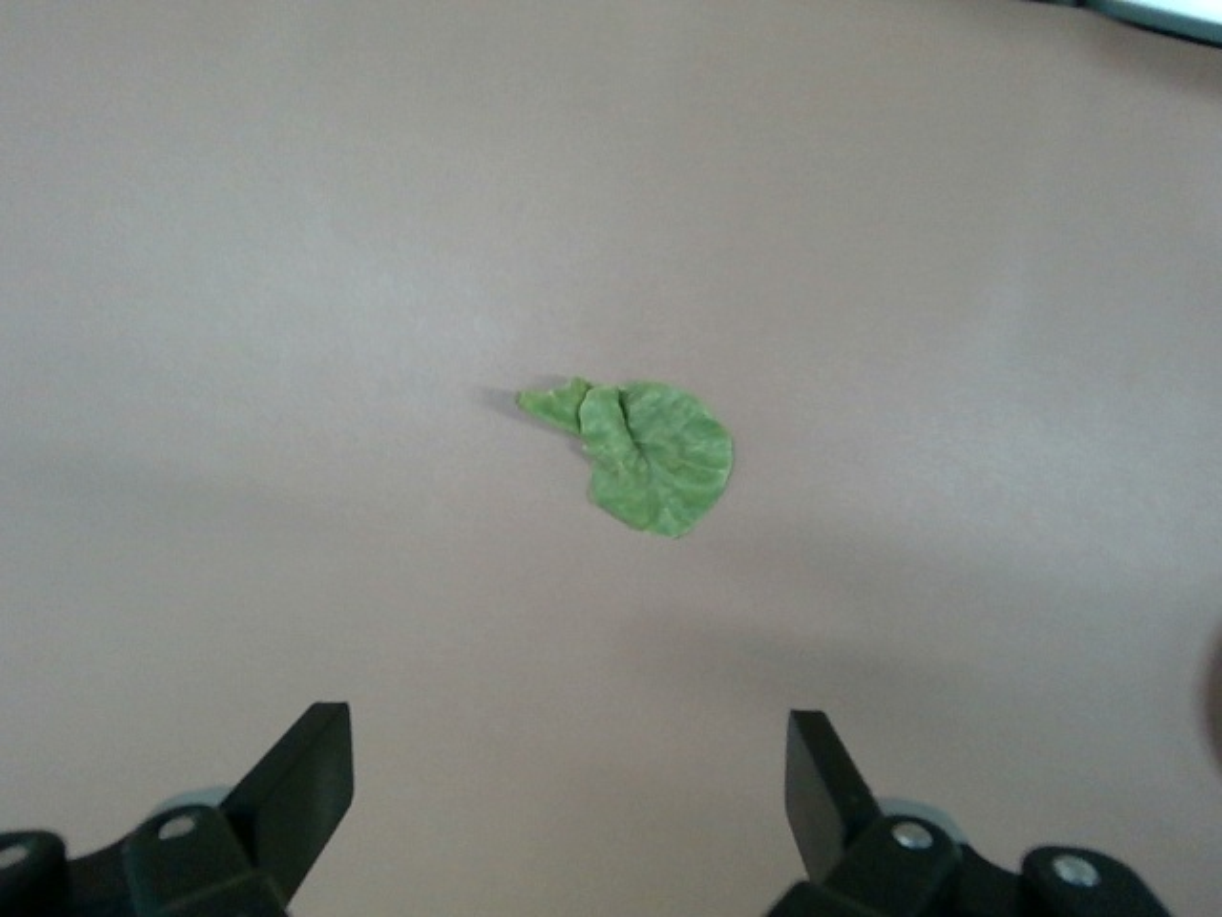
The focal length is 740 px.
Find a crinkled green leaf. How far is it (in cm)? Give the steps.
Position in the image: (659, 449)
Edge pixels: (575, 379), (707, 511)
Size in pixels = sqrt((707 - 575)^2 + (511 - 379)^2) = 187 px
True size: about 12.7 cm
Depth = focal length * true size / size in pixels = 740 * 12.7 / 187 = 50.3 cm
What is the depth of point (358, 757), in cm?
51.5
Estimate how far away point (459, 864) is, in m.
0.519
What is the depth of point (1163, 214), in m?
0.495
